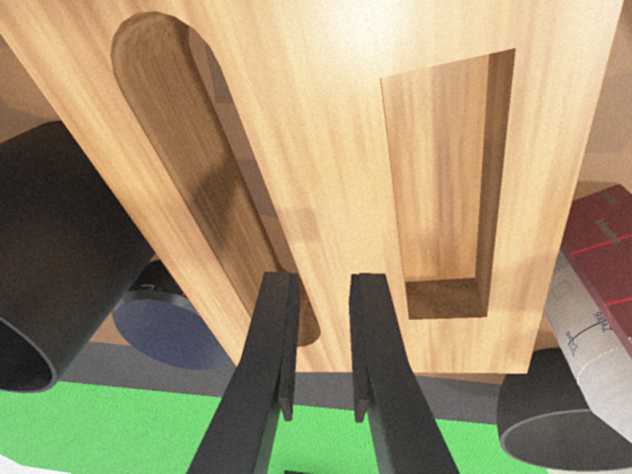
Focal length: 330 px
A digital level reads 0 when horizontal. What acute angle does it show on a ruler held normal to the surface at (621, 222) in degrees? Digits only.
0
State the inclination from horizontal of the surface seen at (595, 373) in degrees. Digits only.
90
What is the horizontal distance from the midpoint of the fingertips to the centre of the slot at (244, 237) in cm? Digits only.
3.6
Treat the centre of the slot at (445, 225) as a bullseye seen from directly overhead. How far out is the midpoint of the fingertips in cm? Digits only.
3.8
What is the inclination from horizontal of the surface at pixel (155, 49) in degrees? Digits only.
90
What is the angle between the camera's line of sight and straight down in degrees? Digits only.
40
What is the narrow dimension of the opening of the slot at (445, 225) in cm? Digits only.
3.2
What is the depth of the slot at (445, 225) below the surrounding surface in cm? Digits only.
2.3
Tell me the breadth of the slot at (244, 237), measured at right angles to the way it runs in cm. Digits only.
3.3
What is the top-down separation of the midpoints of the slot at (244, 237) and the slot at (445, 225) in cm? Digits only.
7.4
